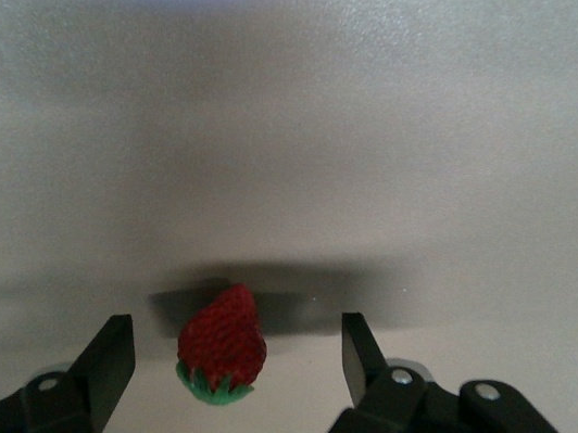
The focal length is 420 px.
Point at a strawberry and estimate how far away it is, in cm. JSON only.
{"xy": [223, 351], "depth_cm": 13.5}
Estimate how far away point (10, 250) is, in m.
0.147
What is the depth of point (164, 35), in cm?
12.2
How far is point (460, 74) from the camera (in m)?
0.127
